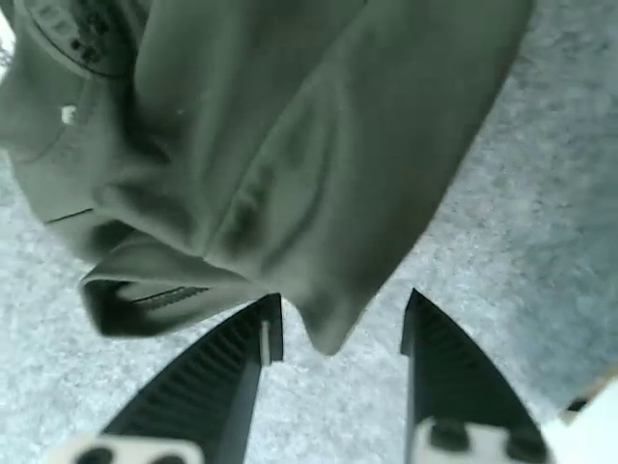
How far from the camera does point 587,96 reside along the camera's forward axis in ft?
0.466

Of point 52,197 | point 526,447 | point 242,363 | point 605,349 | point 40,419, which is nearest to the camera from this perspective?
point 526,447

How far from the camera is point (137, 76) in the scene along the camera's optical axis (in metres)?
0.140

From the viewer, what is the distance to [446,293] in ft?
0.556

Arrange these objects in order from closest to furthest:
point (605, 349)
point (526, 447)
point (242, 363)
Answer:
point (526, 447), point (242, 363), point (605, 349)

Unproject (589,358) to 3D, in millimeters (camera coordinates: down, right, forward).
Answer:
(50, 114, 176)

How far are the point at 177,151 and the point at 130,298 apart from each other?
0.061 metres

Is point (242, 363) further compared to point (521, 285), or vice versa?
point (521, 285)

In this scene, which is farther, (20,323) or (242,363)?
(20,323)

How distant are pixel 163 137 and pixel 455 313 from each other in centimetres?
12.7

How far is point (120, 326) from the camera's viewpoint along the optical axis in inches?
6.75

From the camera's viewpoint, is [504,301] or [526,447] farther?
[504,301]

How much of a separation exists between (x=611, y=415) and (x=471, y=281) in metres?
0.066

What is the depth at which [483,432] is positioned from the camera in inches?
3.07

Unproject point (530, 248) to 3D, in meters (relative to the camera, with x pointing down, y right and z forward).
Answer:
(0.006, 0.082, 0.162)

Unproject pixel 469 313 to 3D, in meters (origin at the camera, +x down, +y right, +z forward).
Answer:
(0.031, 0.064, 0.172)

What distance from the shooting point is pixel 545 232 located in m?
0.159

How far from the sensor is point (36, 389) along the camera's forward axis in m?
0.196

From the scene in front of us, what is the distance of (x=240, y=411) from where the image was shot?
0.315 feet

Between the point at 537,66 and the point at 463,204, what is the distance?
0.162 feet

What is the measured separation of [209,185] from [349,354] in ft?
0.293

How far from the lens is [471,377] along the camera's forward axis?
9.6 centimetres

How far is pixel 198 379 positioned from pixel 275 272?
2.42 inches
